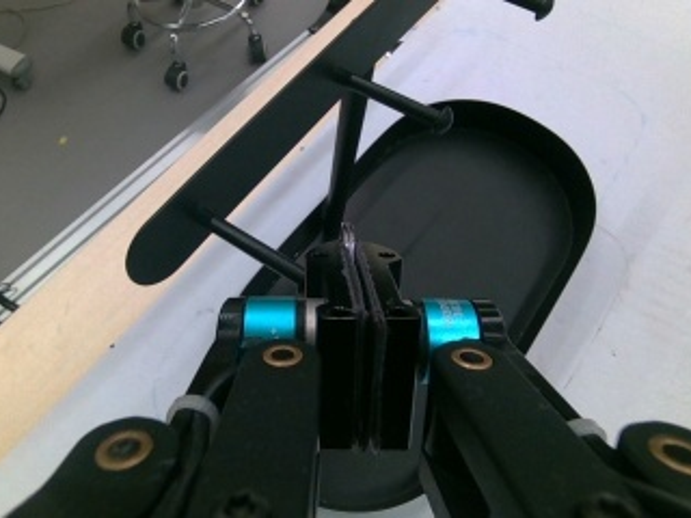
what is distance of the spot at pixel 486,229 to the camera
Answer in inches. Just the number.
13.2
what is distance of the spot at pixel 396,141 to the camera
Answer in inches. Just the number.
14.1
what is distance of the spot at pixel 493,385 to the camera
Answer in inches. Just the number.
2.7
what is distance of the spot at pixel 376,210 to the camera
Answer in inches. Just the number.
13.3
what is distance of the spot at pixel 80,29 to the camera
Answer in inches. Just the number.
54.2
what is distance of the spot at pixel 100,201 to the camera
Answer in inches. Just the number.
44.1
